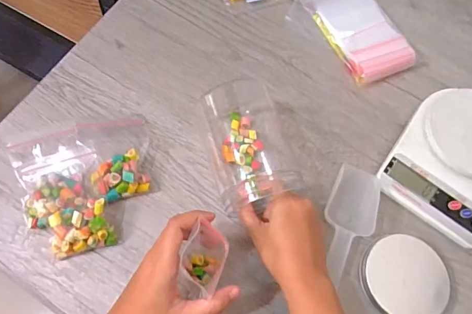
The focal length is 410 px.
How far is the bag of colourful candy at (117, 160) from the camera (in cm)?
46.5
